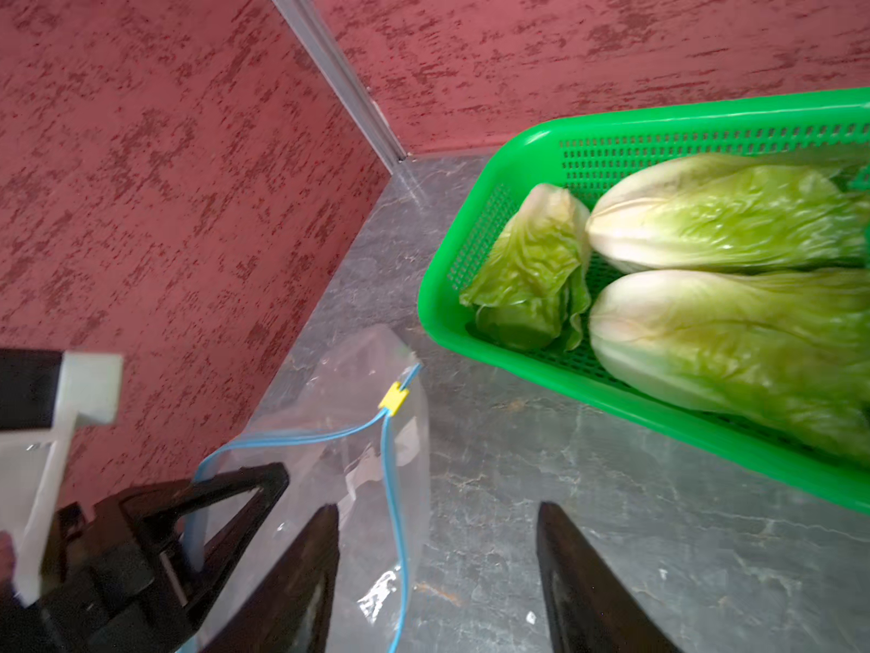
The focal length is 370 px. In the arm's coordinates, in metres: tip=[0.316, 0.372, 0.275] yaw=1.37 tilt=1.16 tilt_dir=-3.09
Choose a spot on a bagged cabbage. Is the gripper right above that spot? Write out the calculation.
Bagged cabbage: at (707, 211)
Going straight down, the gripper lands at: (601, 579)
Offset right in the image ≈ 0.141 m
Offset up in the image ≈ 0.205 m
Image right, in the arm's axes = (cos(yaw), sin(yaw)) = (cos(1.37), sin(1.37)) = (0.199, 0.980)
Image up, in the arm's axes = (-sin(yaw), cos(yaw)) = (-0.980, 0.199)
Move = offset right × image right + offset up × image up = 0.141 × (0.199, 0.980) + 0.205 × (-0.980, 0.199) = (-0.173, 0.179) m
Target = tip + move = (0.316, 0.372) + (-0.173, 0.179) = (0.143, 0.551) m
Length of the move = √((-0.173)² + 0.179²) = 0.249 m
Lined up (within 0.02 m)? 0.249 ≥ 0.02, so no
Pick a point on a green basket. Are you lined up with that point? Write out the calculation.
Green basket: at (573, 153)
Going straight down, the gripper lands at: (601, 579)
Offset right in the image ≈ 0.073 m (measured parallel to the ground, though from here the point appears left of the landing spot)
Offset up in the image ≈ 0.364 m
Image right, in the arm's axes = (cos(yaw), sin(yaw)) = (cos(1.37), sin(1.37)) = (0.199, 0.980)
Image up, in the arm's axes = (-sin(yaw), cos(yaw)) = (-0.980, 0.199)
Move = offset right × image right + offset up × image up = 0.073 × (0.199, 0.980) + 0.364 × (-0.980, 0.199) = (-0.342, 0.144) m
Target = tip + move = (0.316, 0.372) + (-0.342, 0.144) = (-0.026, 0.516) m
Length of the move = √((-0.342)² + 0.144²) = 0.371 m
Lined up (within 0.02 m)? 0.371 ≥ 0.02, so no
